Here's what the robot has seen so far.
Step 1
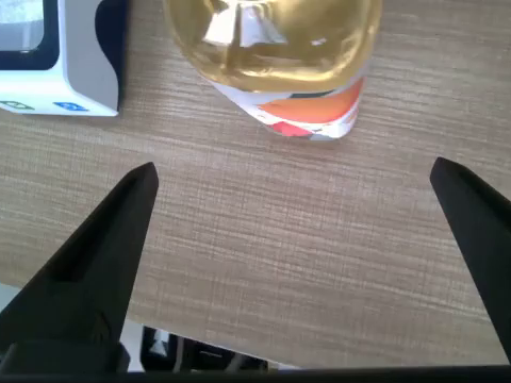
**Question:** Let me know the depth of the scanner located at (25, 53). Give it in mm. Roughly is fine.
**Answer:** 194 millimeters or so.

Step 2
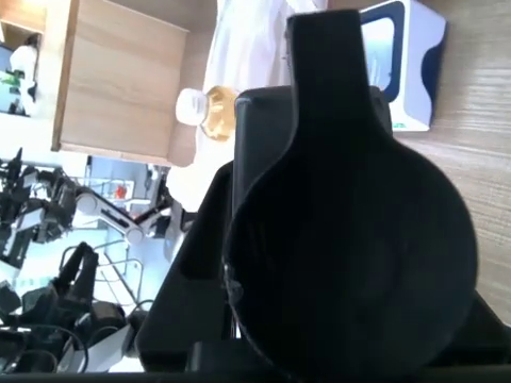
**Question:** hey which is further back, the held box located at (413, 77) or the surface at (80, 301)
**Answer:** Looks like the surface at (80, 301).

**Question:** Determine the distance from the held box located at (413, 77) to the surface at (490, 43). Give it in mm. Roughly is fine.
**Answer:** About 73 millimeters.

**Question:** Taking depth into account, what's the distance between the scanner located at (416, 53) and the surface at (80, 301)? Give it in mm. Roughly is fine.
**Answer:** Roughly 605 millimeters in a straight line.

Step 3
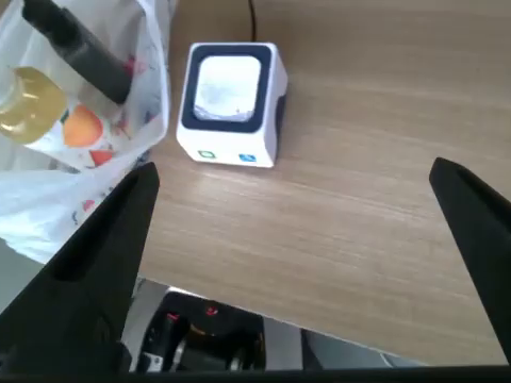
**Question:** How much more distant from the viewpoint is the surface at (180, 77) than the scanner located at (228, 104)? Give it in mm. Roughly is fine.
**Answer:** Estimated 93 millimeters.

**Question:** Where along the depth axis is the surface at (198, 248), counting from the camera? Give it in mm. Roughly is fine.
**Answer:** Its depth is about 354 millimeters.

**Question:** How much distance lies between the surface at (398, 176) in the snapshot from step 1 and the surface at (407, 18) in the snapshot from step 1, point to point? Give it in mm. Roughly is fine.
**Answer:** approx 99 millimeters

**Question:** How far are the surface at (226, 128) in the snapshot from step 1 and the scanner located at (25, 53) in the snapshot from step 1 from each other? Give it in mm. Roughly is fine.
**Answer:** Roughly 119 millimeters.

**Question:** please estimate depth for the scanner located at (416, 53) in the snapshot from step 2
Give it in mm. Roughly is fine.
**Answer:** I'd estimate 297 millimeters.

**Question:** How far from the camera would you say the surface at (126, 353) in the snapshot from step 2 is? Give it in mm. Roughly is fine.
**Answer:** The depth is 581 millimeters.

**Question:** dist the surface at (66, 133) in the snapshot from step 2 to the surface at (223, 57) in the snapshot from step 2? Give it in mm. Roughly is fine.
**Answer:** It's about 467 millimeters.

